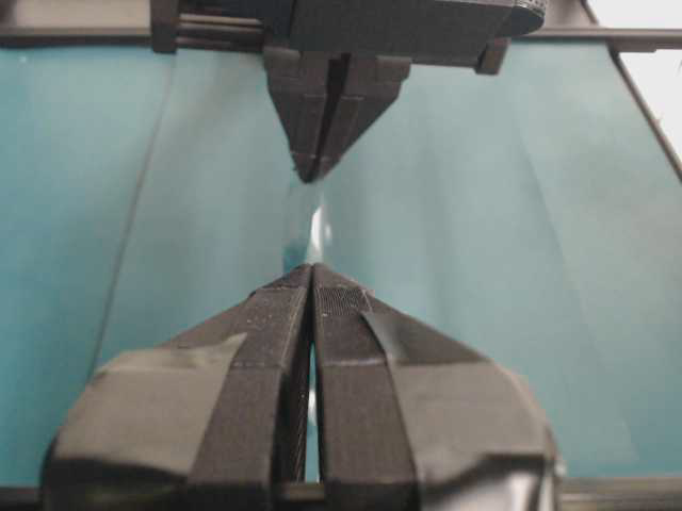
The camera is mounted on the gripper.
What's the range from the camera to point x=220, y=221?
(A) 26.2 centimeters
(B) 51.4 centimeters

B

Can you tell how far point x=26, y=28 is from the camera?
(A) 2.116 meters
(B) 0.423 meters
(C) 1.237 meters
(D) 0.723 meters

D

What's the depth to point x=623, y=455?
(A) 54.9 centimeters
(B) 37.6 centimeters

B

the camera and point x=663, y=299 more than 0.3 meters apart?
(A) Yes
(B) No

A

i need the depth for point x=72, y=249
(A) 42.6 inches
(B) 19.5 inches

B

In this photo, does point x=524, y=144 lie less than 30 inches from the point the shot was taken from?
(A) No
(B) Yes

B

